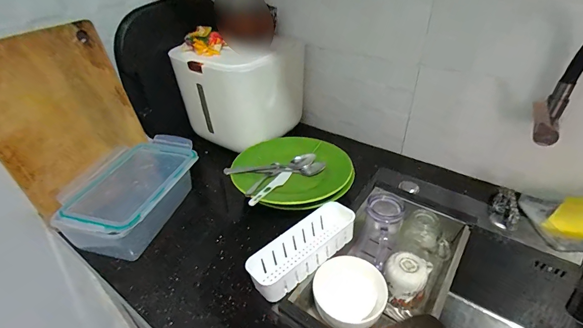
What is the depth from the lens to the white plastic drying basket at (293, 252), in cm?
55.1
